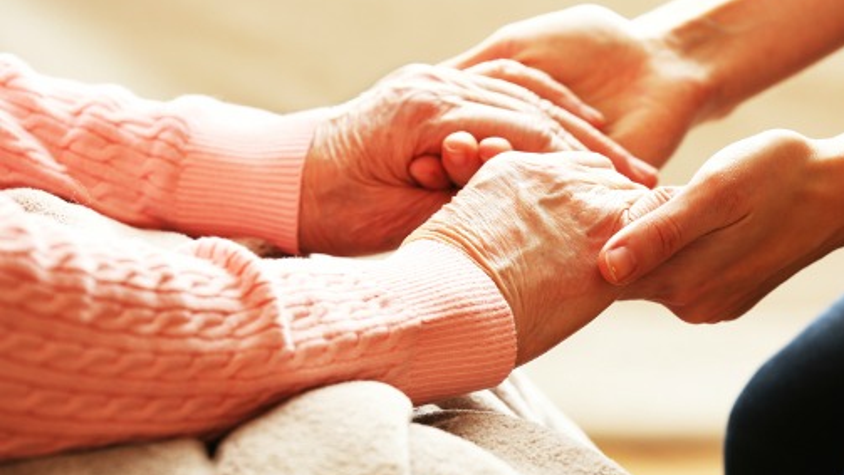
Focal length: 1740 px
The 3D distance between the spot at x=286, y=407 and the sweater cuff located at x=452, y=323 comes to 11.4 cm.
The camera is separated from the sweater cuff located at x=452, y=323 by 87.9 cm.
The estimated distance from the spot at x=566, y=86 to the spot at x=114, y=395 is 50.8 cm.
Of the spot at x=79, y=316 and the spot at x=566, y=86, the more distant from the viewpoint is the spot at x=566, y=86.
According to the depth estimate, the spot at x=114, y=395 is 77.2 cm from the camera.
